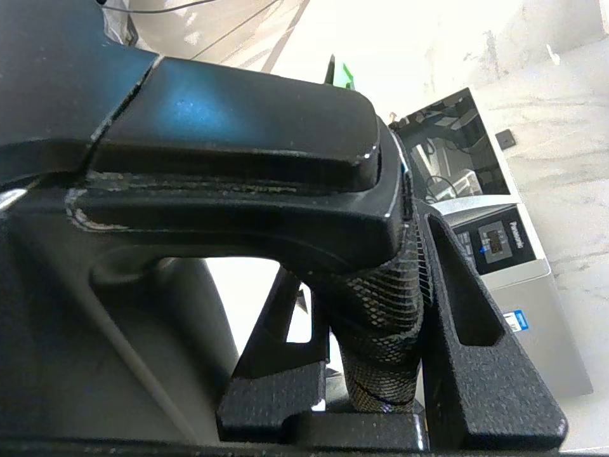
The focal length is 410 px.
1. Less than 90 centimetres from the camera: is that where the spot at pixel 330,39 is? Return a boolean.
false
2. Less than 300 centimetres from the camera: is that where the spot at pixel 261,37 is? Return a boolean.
true
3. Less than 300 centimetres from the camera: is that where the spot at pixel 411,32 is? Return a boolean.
true
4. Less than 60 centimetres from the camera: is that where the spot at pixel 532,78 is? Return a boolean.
false
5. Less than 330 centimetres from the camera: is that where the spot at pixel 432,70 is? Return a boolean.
true
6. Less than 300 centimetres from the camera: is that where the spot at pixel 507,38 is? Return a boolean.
true
